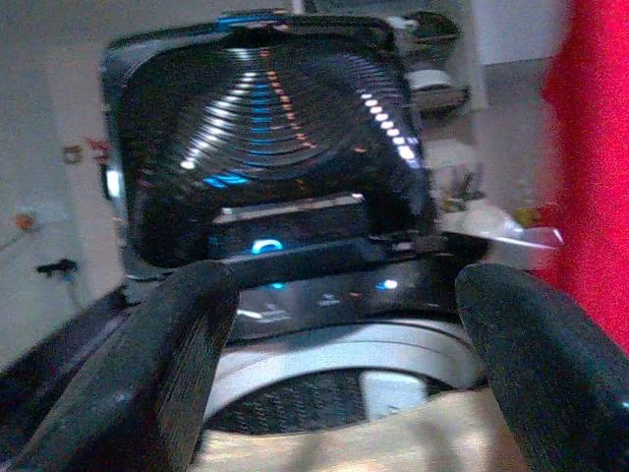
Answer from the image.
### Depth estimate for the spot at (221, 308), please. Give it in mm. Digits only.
89

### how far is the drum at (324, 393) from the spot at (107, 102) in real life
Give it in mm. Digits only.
538

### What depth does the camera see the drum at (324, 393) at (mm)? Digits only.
654

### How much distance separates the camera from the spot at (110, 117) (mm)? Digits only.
512

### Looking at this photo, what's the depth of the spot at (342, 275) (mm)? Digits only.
559

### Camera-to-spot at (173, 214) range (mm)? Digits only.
501

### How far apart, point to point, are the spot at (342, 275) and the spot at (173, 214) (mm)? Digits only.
240

